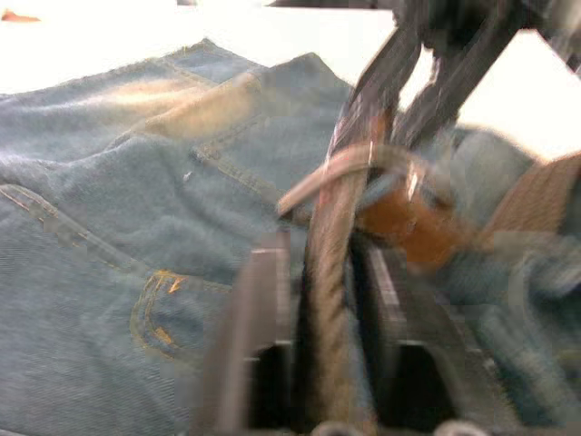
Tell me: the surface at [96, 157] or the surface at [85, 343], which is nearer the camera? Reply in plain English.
Of the surface at [85, 343] and the surface at [96, 157], the one nearer the lens is the surface at [85, 343].

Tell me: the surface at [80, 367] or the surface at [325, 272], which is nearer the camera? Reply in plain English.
Of the surface at [325, 272] and the surface at [80, 367], the one nearer the lens is the surface at [325, 272].

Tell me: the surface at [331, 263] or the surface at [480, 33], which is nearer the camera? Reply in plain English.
Of the surface at [480, 33] and the surface at [331, 263], the one nearer the lens is the surface at [331, 263].

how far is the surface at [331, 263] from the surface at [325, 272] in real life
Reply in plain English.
The actual distance between the surface at [325, 272] and the surface at [331, 263] is close to 2 mm.

